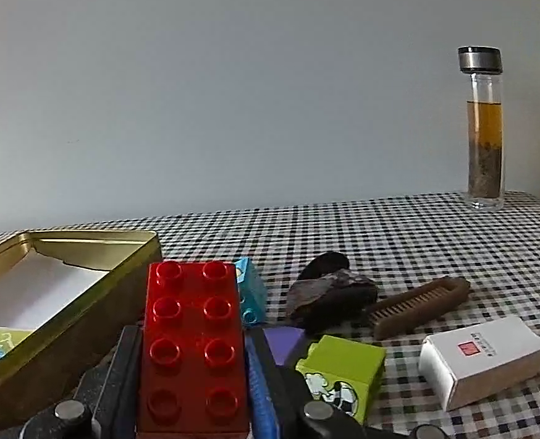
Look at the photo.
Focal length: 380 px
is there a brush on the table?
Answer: Yes, a brown one.
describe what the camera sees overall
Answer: The gripper is holding a red studded toy brick over a table with a black and white checked cloth. Around it are a gold-rimmed container, some small colored boxes, a white box, a dark lumpy item and a brown brush. A clear bottle of amber liquid with a metallic cap stands at the back against a plain grey wall.
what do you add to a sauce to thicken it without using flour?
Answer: A cornstarch slurry.
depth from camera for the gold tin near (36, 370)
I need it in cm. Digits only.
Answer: 17.2
